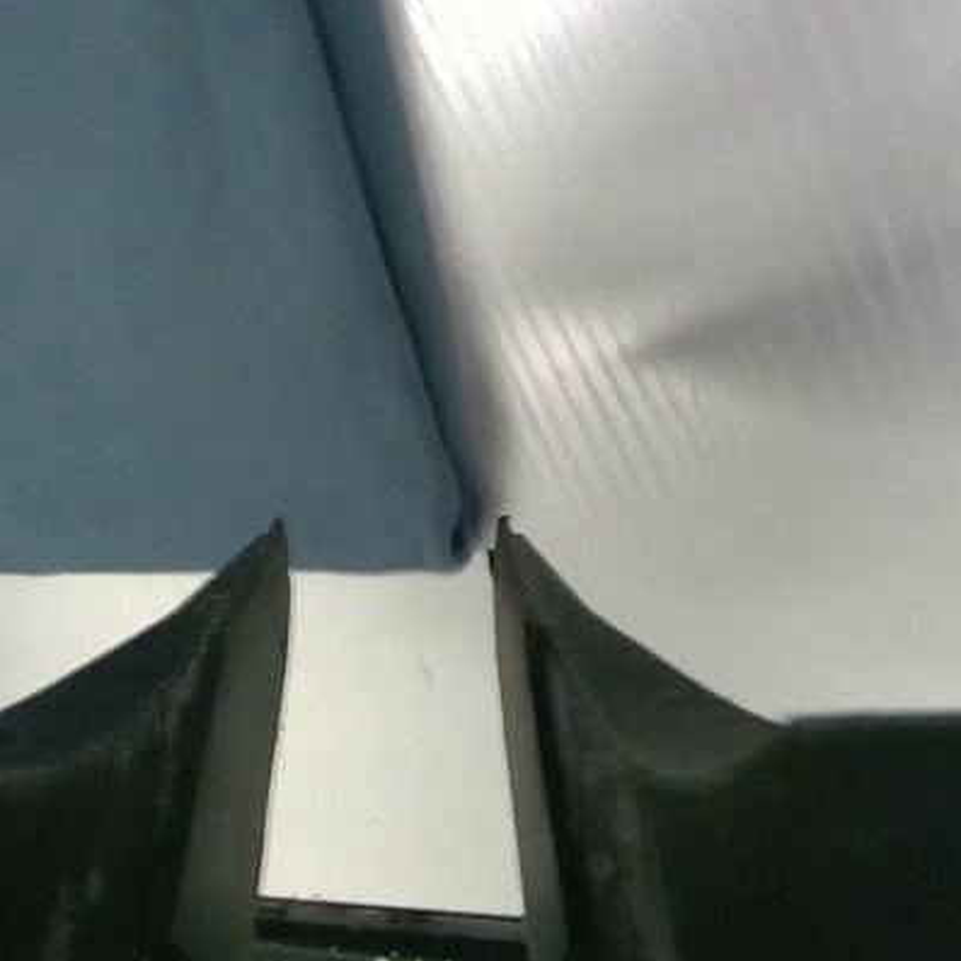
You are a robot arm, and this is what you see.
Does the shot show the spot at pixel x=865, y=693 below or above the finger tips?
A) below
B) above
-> A
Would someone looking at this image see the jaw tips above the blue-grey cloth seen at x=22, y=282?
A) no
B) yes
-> A
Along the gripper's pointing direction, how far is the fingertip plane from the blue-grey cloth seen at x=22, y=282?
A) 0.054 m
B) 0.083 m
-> B
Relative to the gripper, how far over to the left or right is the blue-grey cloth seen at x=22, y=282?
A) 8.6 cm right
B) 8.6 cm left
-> B
